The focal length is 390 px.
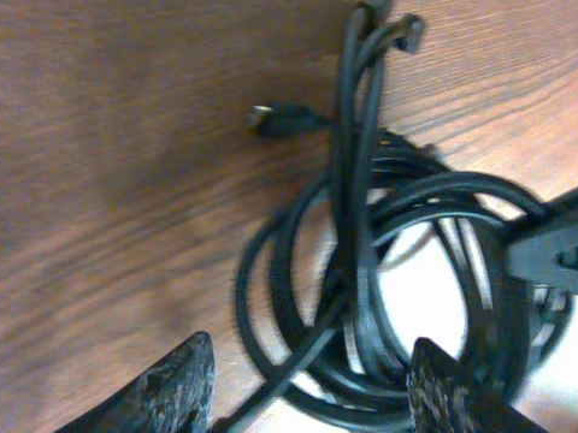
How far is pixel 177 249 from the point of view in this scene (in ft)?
0.486

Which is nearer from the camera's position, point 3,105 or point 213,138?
point 3,105

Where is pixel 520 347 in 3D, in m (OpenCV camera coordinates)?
(0.089, 0.050, 0.142)

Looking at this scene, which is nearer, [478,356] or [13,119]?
[13,119]

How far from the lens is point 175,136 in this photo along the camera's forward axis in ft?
0.484

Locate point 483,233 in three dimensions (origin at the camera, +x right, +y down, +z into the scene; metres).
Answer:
(0.074, 0.007, 0.143)

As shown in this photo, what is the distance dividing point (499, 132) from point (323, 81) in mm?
147

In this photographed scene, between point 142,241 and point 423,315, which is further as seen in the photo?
point 423,315

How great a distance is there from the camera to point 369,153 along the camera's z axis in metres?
0.112

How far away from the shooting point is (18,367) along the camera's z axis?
12.5 cm

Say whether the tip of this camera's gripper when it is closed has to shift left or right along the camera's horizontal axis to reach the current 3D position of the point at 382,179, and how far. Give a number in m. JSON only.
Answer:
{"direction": "right", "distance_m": 0.028}

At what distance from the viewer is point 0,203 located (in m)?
0.122

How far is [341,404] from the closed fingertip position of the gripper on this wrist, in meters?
0.033

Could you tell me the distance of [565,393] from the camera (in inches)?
12.18

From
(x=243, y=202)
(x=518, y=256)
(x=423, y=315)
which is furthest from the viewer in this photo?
(x=423, y=315)

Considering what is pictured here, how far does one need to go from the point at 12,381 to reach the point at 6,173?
0.063m

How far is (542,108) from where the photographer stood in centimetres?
28.5

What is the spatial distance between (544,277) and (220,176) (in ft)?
0.420

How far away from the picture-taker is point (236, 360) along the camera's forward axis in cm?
16.0

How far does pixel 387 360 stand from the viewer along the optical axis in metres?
0.117

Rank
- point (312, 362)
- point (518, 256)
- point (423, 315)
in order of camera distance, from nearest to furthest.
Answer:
point (312, 362) < point (518, 256) < point (423, 315)

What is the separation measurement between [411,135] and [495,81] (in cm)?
9.5

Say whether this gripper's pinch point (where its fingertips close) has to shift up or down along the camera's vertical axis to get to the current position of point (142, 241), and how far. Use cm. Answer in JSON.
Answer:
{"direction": "up", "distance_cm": 2.5}

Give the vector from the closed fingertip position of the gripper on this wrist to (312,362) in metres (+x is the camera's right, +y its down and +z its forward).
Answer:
(0.000, 0.008, 0.018)

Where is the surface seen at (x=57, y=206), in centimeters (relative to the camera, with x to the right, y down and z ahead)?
(-7.3, -0.3, 12.9)

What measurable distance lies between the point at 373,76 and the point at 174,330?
4.44 inches

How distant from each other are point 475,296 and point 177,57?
0.495 ft
